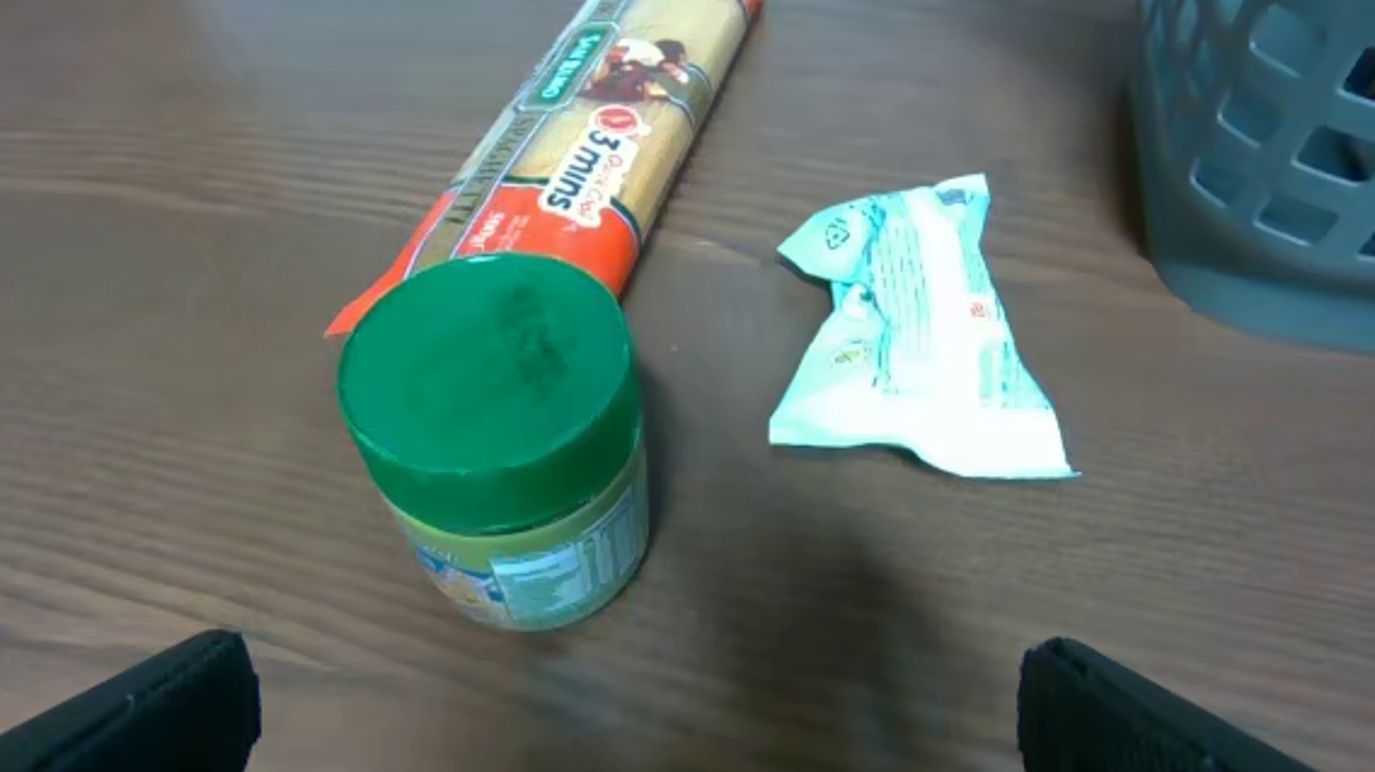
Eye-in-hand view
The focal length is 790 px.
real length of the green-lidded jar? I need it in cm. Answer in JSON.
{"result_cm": 9.5}
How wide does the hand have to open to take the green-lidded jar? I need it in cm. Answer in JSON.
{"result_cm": 5.9}
